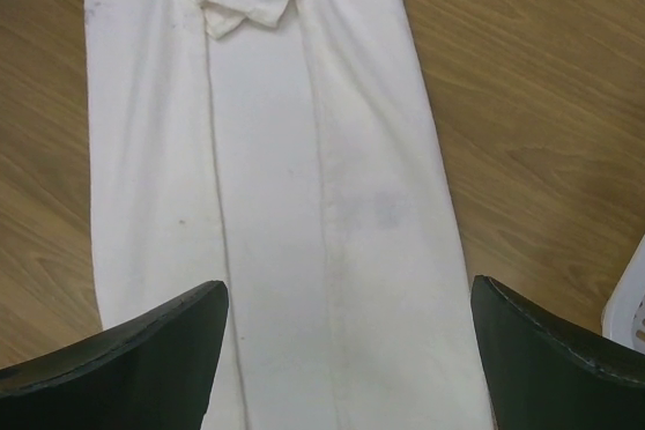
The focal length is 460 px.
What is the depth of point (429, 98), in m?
0.365
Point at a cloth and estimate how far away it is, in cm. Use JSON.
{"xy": [265, 157], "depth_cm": 35.8}
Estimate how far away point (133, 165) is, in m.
0.355
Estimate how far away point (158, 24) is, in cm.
37.5
